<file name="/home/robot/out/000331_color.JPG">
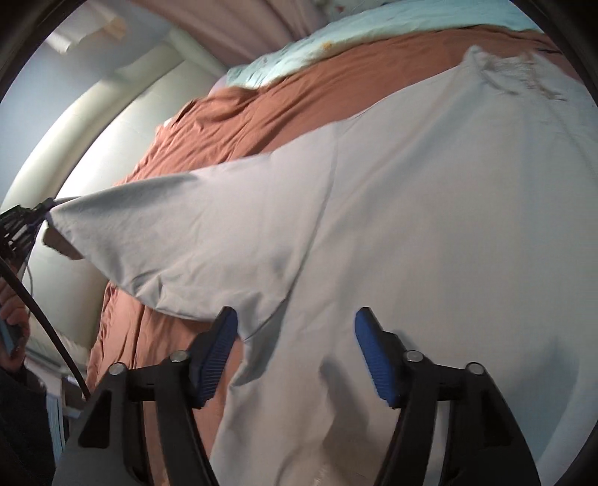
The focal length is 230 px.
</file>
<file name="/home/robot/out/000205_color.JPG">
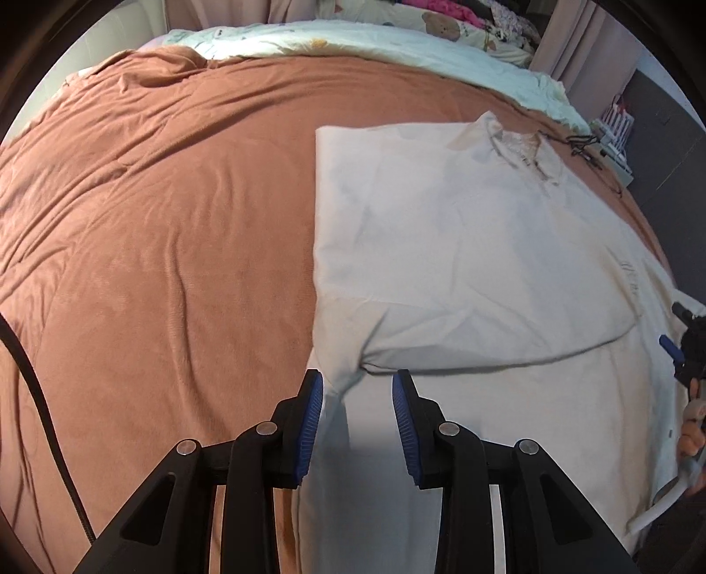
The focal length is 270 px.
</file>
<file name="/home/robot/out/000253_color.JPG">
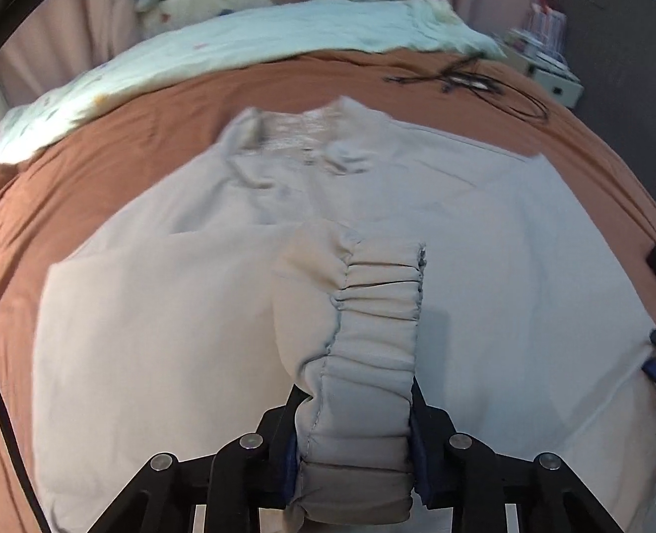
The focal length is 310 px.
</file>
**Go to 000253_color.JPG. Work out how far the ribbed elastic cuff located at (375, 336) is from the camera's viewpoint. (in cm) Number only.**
9.6

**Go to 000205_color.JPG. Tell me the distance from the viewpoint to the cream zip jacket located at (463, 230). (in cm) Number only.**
23.0

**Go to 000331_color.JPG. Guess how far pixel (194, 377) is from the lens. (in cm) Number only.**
6.2

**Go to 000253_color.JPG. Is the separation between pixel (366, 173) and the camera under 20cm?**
No.

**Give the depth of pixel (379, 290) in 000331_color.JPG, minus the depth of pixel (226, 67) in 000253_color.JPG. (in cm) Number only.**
-33.5

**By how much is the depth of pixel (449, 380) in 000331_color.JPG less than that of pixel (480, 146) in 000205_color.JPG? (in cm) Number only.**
25.0

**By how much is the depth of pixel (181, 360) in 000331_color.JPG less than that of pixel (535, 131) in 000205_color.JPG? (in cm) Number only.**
36.7

